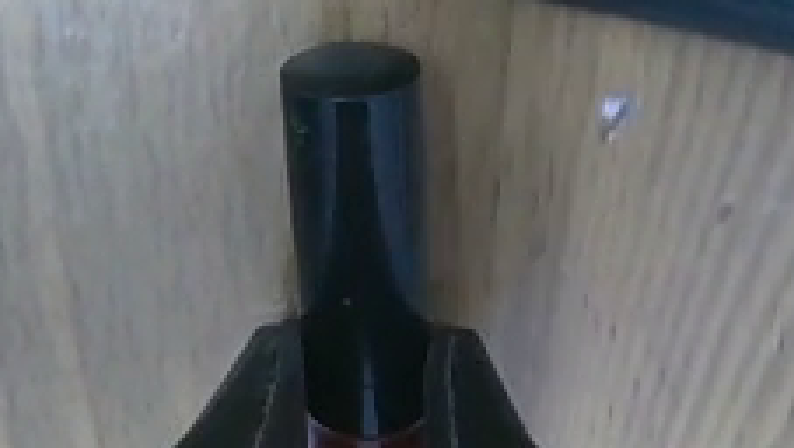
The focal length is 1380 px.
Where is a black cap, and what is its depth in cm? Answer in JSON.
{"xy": [344, 96], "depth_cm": 12.5}
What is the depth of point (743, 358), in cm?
15.7
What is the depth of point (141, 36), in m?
0.14
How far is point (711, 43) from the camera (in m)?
0.14
